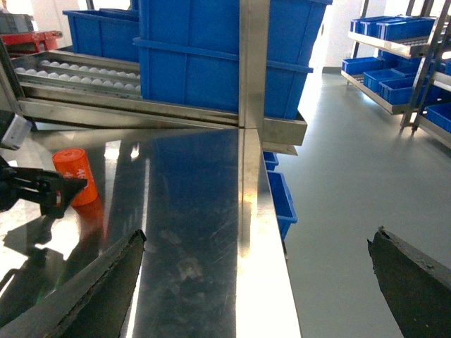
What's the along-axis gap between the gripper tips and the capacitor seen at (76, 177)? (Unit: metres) 0.292 metres
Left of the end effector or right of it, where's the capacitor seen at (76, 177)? left
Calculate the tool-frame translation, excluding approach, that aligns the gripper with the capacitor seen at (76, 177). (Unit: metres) 0.247 metres to the left and 0.147 metres down
